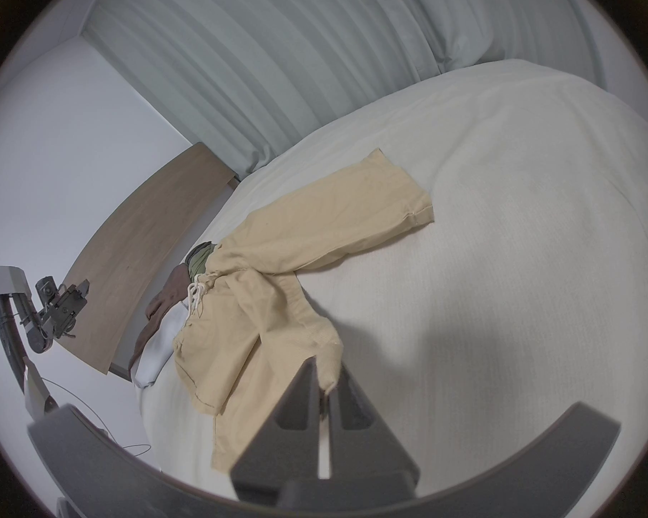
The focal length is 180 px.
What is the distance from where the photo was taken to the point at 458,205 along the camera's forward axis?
0.472ft

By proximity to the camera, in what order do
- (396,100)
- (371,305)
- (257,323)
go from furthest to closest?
(396,100)
(257,323)
(371,305)

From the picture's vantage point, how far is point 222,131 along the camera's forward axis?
3.293 ft

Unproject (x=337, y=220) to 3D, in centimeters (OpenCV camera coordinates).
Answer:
(1.7, -4.7, 22.4)

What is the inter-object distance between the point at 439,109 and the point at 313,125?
0.888 m

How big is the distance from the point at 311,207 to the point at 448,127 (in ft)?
0.905

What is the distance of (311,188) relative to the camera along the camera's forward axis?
0.309 meters

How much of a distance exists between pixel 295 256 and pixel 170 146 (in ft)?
4.923

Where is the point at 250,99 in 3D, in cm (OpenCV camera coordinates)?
(-44.7, -97.7, 87.0)

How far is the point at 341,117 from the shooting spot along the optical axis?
2.964 feet

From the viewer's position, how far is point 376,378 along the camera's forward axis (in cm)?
10.5

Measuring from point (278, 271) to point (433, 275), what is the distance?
16.6cm

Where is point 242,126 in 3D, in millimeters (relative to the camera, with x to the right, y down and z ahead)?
(-541, -886, 1008)

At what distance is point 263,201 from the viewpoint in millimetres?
546

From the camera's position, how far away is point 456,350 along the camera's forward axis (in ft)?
0.293

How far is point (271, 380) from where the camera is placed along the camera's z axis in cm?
15.0

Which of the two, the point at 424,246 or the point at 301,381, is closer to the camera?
the point at 301,381

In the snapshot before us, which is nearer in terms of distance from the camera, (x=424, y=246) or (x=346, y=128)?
(x=424, y=246)

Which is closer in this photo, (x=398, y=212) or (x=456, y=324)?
(x=456, y=324)

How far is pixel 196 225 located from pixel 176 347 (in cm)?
94.2

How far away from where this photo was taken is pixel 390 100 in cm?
60.9

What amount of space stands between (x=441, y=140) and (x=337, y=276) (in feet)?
0.864

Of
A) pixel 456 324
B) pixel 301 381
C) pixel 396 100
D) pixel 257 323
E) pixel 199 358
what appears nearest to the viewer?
pixel 301 381
